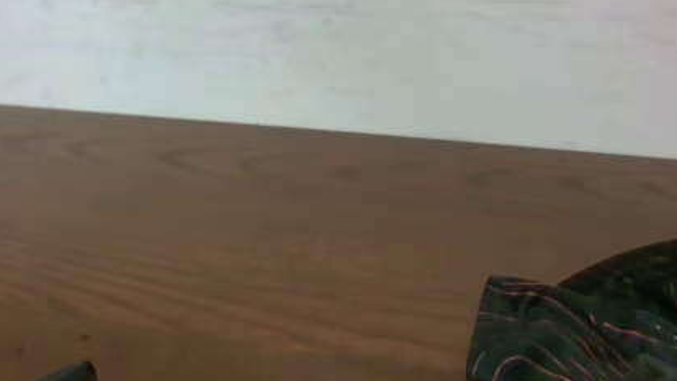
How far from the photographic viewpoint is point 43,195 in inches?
20.08

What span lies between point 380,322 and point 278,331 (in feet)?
0.219

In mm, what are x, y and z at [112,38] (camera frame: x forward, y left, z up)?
(653, 272, 183)

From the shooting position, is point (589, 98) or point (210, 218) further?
point (589, 98)

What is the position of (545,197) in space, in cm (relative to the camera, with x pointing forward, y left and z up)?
(49.4, -19.6, -0.6)

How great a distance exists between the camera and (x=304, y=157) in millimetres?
573

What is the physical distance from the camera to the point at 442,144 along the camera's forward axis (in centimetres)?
59.9

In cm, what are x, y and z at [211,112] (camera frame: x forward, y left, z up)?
(66.9, 15.7, 9.7)

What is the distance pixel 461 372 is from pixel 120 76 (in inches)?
22.10

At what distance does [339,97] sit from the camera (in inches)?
24.42

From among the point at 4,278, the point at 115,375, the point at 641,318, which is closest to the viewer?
the point at 115,375

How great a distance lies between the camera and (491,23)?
0.544 metres

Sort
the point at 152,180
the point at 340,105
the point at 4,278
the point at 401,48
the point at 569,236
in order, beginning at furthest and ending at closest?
1. the point at 340,105
2. the point at 401,48
3. the point at 152,180
4. the point at 569,236
5. the point at 4,278

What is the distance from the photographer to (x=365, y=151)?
1.929 feet

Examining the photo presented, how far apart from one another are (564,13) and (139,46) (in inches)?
18.90

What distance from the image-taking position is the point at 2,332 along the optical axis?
34.8cm

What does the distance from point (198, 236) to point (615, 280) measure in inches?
12.89

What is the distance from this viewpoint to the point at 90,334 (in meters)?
0.345

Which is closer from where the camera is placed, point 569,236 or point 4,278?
point 4,278

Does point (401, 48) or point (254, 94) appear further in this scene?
point (254, 94)

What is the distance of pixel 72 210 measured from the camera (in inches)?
19.08

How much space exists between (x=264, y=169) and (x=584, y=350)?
34.6 cm

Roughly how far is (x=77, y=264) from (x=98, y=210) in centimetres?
8.3
